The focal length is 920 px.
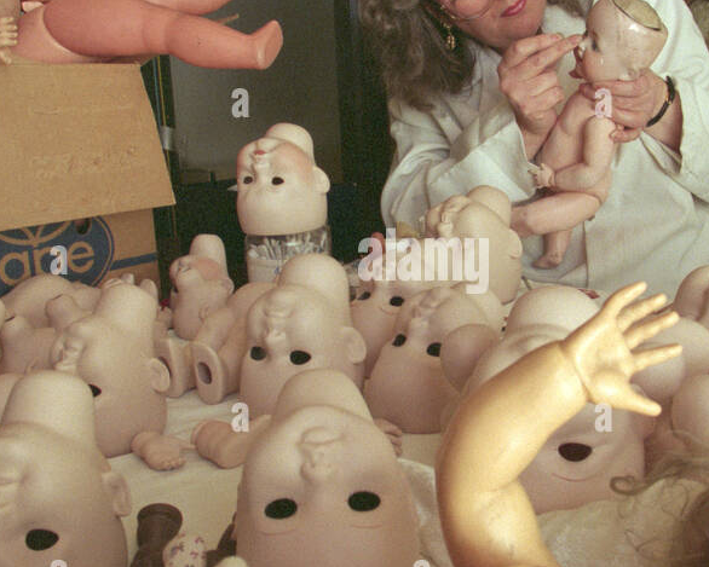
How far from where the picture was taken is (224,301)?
1567 millimetres

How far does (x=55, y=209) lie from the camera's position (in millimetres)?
1792

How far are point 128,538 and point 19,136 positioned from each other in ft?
3.17

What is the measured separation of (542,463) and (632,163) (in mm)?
1063

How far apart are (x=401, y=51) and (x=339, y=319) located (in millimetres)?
976

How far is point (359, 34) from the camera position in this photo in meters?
2.40

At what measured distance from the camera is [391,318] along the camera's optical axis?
136 centimetres

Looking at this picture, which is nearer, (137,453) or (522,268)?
(137,453)

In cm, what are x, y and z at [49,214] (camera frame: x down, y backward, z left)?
(-13, -178, 57)

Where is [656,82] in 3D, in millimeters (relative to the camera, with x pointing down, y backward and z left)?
(-373, -1691, -564)

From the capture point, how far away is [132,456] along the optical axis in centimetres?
123

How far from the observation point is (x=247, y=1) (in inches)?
118

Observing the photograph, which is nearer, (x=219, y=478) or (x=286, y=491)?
(x=286, y=491)

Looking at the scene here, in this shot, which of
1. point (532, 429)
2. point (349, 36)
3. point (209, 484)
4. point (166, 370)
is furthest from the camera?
point (349, 36)

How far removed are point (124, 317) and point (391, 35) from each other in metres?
1.02

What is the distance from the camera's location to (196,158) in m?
3.14

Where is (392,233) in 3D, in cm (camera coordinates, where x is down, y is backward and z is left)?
(-10, -189, -8)

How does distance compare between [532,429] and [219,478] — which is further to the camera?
[219,478]

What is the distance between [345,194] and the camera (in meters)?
2.43

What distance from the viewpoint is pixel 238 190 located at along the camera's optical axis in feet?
5.43

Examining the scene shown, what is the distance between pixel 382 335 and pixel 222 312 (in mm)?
253

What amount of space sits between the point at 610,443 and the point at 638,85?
842 millimetres

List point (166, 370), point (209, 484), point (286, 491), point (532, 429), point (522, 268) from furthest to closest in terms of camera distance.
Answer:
point (522, 268)
point (166, 370)
point (209, 484)
point (286, 491)
point (532, 429)
